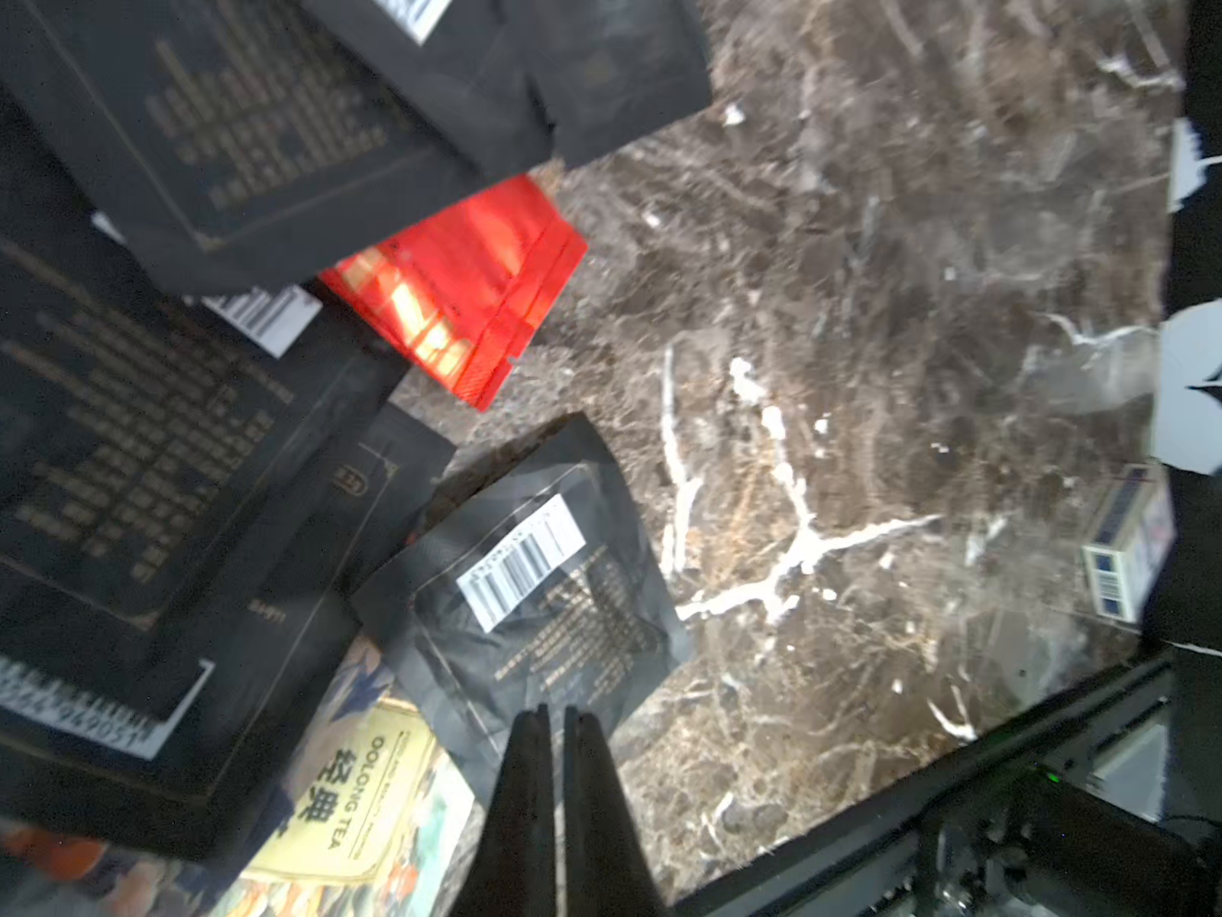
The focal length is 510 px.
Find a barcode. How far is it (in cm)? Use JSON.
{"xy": [547, 539], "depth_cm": 14.1}
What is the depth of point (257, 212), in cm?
8.7
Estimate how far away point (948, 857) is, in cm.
25.2
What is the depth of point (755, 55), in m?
0.18
